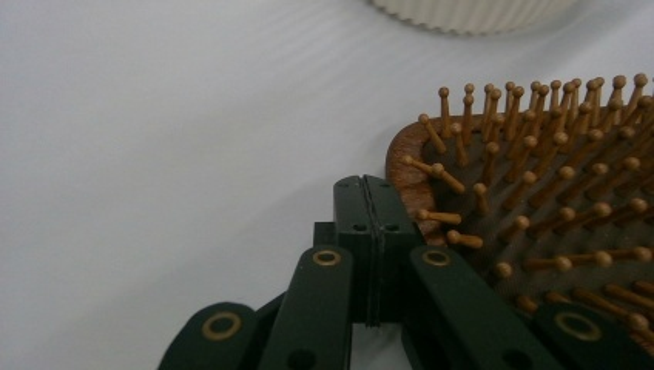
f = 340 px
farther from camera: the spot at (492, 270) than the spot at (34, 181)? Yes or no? no
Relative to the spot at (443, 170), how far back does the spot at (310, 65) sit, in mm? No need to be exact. 57 millimetres
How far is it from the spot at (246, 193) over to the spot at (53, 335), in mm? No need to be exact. 69 millimetres
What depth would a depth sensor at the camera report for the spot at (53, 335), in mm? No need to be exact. 96 millimetres
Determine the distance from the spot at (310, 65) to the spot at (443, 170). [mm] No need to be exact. 86 millimetres
